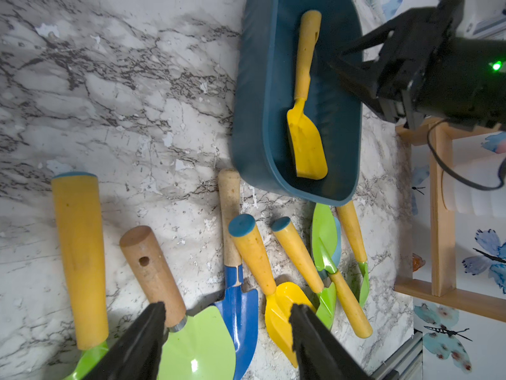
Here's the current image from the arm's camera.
The sideways correction needed to align the end effector with the yellow shovel at pixel column 305, row 137 is 101 mm to the right.
